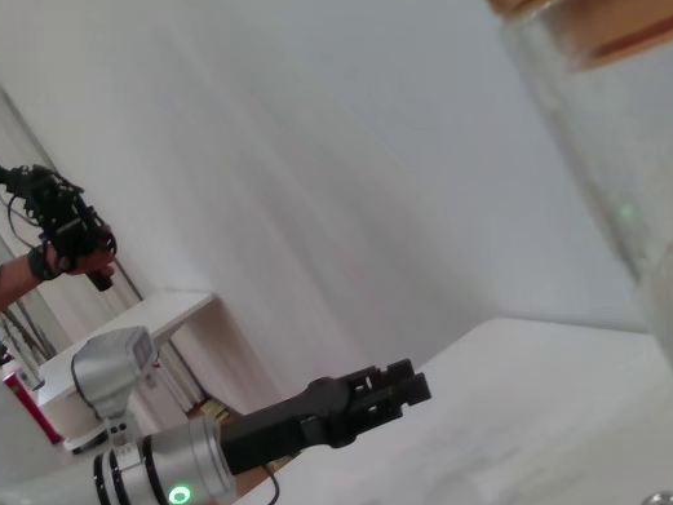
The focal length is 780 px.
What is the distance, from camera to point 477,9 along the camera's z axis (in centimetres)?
63.4

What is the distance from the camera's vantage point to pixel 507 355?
766 mm

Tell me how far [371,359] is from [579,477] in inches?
31.30

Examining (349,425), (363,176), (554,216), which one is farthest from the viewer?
(363,176)

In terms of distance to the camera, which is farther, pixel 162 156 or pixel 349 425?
pixel 162 156

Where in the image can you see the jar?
(656,186)

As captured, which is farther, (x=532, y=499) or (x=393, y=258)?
(x=393, y=258)

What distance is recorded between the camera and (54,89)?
2.205 meters

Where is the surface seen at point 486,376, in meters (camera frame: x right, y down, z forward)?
(0.142, 0.118, 0.746)

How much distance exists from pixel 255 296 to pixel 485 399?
3.514 feet

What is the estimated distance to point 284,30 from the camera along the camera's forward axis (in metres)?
0.928

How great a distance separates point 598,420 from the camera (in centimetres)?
58.7

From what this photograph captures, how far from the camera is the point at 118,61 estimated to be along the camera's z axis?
1576 mm

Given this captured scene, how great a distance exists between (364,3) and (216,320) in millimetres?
1581

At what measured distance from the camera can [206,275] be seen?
198.6 centimetres

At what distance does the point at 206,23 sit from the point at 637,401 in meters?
0.801

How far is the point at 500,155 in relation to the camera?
718mm

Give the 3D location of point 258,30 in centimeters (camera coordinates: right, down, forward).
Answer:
(-9.8, -28.0, 98.4)
